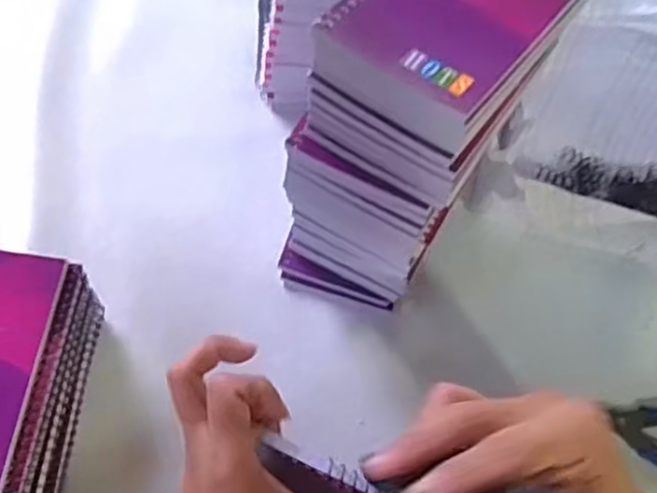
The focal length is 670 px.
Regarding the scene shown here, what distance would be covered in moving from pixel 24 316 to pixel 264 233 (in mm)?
192

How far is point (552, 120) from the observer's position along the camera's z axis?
544 millimetres

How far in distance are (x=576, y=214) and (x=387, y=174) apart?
0.497ft

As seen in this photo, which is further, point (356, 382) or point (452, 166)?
point (356, 382)

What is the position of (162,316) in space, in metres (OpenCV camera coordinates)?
(-0.110, 0.047, 0.434)

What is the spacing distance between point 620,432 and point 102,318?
0.331 metres

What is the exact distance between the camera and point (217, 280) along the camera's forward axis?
1.510 ft

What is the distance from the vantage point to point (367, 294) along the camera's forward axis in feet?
1.515

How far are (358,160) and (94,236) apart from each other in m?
0.214

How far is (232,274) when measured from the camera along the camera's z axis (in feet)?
1.523

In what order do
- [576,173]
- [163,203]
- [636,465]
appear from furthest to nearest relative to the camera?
[576,173] > [163,203] > [636,465]

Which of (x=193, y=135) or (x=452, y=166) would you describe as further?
(x=193, y=135)

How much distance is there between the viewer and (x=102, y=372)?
396 millimetres

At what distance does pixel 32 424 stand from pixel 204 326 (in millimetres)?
144

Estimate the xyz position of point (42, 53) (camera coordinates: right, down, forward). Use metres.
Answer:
(-0.240, -0.162, 0.544)

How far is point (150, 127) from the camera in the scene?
20.69 inches

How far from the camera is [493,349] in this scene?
18.67 inches

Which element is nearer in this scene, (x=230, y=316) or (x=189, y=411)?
(x=189, y=411)

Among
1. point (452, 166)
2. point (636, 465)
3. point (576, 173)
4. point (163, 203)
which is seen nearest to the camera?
point (452, 166)

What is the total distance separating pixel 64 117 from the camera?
1.691ft

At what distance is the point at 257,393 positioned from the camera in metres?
0.323

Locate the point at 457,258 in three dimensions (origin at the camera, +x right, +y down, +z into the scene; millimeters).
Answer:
(88, 9, 483)

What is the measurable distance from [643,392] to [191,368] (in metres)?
0.300
